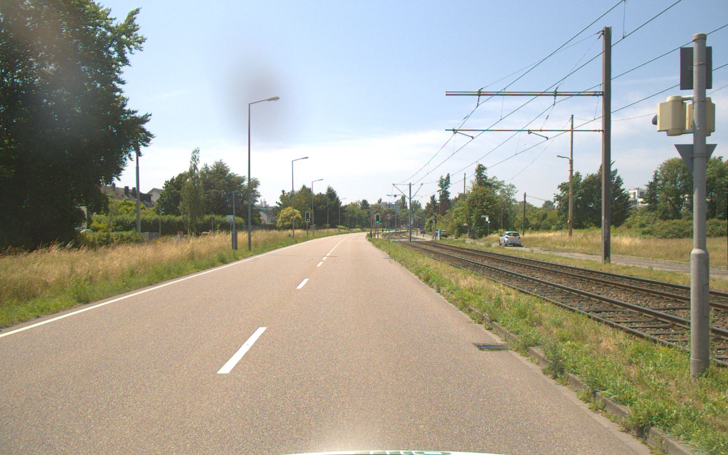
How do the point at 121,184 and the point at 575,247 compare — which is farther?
the point at 575,247

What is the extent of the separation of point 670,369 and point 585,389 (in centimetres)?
107

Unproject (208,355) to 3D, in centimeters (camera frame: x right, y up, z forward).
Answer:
(-194, -151, 737)

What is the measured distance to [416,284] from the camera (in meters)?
17.1

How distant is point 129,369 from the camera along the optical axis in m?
6.73

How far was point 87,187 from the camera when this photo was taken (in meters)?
31.4

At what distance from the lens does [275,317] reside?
10.5 meters

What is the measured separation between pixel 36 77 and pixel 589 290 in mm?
27634

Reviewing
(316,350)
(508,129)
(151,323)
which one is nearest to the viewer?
(316,350)

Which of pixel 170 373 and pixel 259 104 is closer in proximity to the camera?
pixel 170 373

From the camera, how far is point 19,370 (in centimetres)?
666

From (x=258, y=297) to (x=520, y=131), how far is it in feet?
57.7

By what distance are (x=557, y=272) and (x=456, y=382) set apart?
65.9 feet

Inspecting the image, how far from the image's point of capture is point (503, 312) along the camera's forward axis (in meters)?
9.70

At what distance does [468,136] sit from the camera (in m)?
27.3

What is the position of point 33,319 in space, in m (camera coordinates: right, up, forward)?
(-5.58, -1.51, 10.17)

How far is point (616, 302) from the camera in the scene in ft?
49.2

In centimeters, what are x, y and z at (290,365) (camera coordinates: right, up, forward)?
(-89, -152, 690)

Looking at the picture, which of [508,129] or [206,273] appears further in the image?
[508,129]

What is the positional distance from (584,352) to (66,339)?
692 cm

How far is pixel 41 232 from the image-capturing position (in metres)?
37.0

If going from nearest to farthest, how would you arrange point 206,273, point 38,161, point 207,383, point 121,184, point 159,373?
point 207,383 < point 159,373 < point 206,273 < point 38,161 < point 121,184

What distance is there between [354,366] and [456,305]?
6072 mm
